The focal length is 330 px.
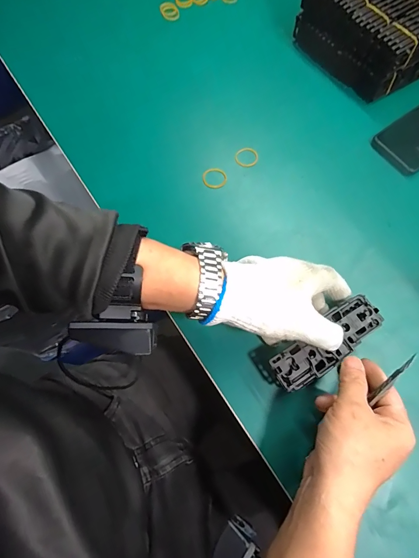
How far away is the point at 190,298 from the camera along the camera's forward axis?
27.3cm

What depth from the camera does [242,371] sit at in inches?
14.33

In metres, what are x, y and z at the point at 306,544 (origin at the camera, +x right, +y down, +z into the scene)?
(0.070, 0.190, 0.232)

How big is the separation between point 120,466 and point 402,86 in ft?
2.105

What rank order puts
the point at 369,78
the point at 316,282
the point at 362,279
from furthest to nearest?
the point at 369,78, the point at 362,279, the point at 316,282

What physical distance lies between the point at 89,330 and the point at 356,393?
0.760 ft

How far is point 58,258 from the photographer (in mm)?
251

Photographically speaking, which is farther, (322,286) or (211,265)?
(322,286)

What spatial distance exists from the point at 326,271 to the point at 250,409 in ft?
0.547

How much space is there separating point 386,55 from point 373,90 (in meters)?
0.045

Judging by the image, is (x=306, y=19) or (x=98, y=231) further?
(x=306, y=19)

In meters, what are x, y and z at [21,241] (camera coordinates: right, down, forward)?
(-0.132, -0.026, 0.242)

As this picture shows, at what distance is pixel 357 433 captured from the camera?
25.2 centimetres

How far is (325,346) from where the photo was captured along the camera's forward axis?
1.007 ft

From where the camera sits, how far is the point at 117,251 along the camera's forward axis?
0.853ft

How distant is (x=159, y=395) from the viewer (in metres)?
0.484

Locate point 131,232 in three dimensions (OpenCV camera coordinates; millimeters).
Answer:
(-63, -38, 273)

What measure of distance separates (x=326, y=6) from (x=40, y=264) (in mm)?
507

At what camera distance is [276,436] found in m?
0.336

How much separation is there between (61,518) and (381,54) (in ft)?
1.981

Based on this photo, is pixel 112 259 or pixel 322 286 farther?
pixel 322 286

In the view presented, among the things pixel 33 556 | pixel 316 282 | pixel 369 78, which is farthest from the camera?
pixel 369 78

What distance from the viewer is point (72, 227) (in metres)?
0.250
